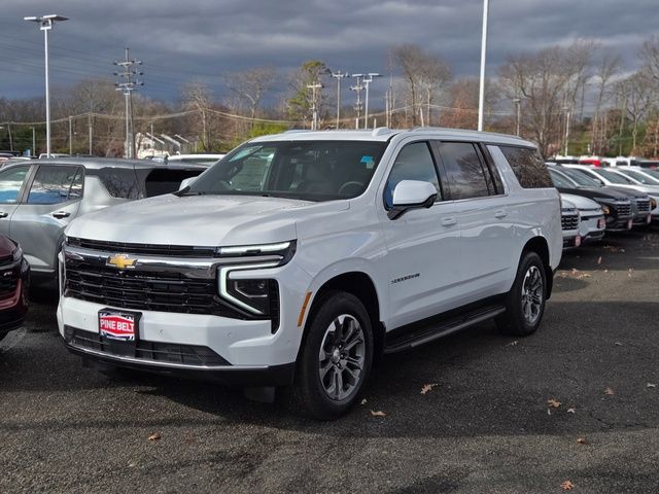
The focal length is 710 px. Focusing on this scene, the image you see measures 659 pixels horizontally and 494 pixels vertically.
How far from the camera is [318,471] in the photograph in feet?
12.9

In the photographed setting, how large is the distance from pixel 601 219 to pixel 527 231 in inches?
291

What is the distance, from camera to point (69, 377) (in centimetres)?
557

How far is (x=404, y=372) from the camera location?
5.88 meters

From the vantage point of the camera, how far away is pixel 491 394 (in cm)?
530

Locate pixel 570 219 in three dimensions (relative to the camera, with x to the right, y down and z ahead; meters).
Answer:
(4.26, -0.48, 12.57)

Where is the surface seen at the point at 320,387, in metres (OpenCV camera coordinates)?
(-0.06, 0.89, 4.49)

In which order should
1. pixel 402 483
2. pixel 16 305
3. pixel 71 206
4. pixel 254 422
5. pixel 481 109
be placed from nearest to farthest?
pixel 402 483
pixel 254 422
pixel 16 305
pixel 71 206
pixel 481 109

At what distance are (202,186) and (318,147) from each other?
3.32 ft

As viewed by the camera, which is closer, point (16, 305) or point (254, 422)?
point (254, 422)

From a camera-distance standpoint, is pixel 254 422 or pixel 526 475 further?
pixel 254 422

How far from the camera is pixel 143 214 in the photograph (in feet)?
15.2

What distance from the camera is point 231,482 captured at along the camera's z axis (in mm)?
3789

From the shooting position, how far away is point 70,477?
12.6 feet

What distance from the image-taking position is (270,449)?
423cm

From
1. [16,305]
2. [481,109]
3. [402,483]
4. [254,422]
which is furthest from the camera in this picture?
[481,109]

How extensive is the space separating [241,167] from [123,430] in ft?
7.83

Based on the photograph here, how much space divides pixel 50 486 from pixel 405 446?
2005mm

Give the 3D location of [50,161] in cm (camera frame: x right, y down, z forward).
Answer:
(-315, -97, 804)

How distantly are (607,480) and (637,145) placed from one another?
8068 cm

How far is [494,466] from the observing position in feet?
13.2

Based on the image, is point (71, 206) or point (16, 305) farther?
point (71, 206)

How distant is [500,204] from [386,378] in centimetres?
205
